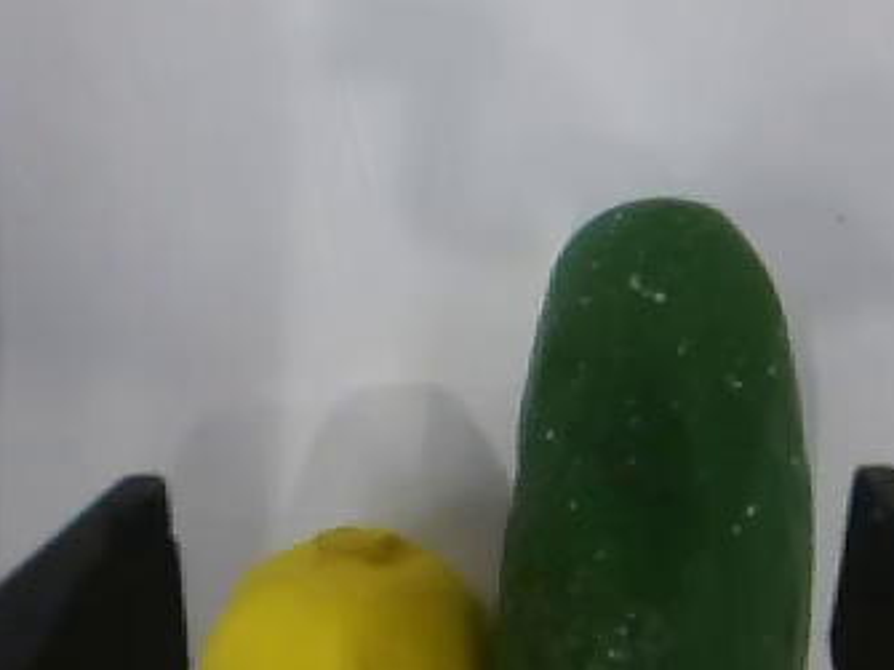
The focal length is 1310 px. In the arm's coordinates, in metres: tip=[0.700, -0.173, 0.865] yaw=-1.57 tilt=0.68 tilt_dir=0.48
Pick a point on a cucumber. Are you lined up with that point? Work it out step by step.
Cucumber: pixel (652, 631)
Going straight down, the gripper lands at: (622, 546)
Gap right in the picture: about 0.003 m
Gap up in the picture: about -0.010 m
Picture right, in the arm's axes = (cos(yaw), sin(yaw)) = (cos(-1.57), sin(-1.57)) = (0.001, -1.000)
Picture up, in the arm's axes = (-sin(yaw), cos(yaw)) = (1.000, 0.001)
Move = gap right * picture right + gap up * picture up = 0.003 * (0.001, -1.000) + (-0.010) * (1.000, 0.001) = (-0.010, -0.003) m
Target = tip + move = (0.700, -0.173) + (-0.010, -0.003) = (0.690, -0.176) m
Length of the move = sqrt((-0.010)^2 + (-0.003)^2) = 0.010 m
Lined up (within 0.02 m)? 0.010 < 0.02, so yes
